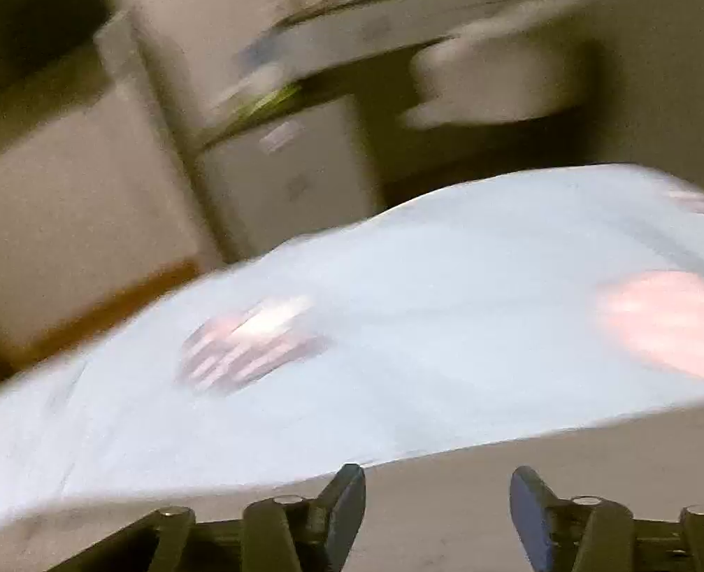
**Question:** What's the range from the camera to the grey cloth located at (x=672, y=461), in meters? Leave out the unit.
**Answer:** 0.218

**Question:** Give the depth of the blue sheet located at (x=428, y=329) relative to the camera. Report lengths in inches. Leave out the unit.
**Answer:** 15.4

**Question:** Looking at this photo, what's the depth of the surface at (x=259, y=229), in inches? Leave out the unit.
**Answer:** 61.1

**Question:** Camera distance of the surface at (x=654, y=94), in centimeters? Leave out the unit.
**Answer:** 115.9

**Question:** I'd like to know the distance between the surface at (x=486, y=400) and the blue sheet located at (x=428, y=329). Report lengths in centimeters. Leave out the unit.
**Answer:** 9.0

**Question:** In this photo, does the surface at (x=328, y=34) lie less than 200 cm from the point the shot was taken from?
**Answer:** Yes.

